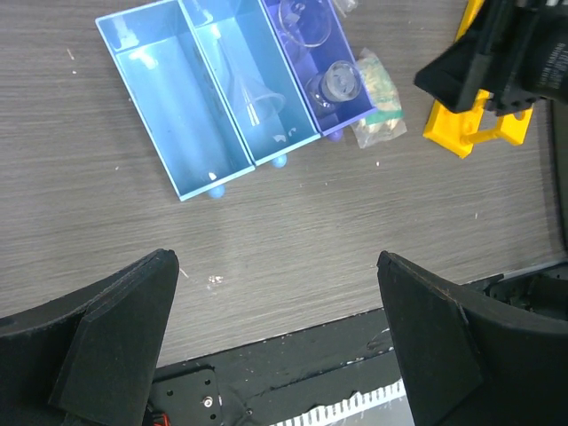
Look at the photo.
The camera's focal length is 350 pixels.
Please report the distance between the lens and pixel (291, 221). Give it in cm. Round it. Around 42 centimeters
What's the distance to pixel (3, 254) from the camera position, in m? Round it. Around 0.33 meters
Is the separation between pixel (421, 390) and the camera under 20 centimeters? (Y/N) Y
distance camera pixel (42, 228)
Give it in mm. Around 335 millimeters
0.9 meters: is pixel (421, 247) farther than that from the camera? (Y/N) N
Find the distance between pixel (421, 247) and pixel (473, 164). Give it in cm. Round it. Around 15 centimeters
